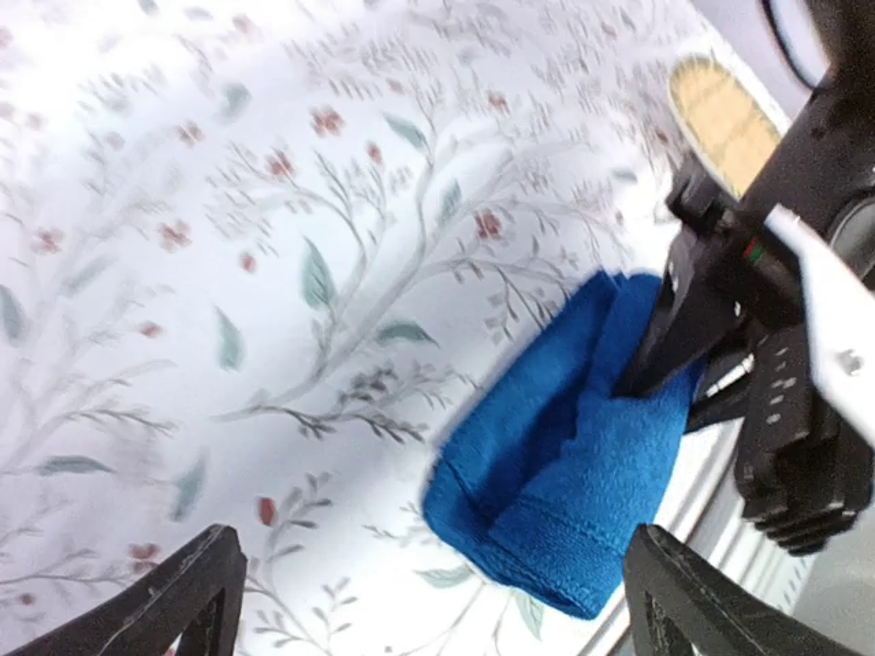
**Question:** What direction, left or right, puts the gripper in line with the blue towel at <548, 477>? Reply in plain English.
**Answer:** Aligning the TCP with the blue towel at <548, 477> requires a shift to the right.

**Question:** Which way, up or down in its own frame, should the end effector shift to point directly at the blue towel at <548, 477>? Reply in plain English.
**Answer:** In the gripper's frame, the vertical direction toward the blue towel at <548, 477> is down.

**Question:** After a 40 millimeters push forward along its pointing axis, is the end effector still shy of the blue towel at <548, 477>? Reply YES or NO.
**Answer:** YES

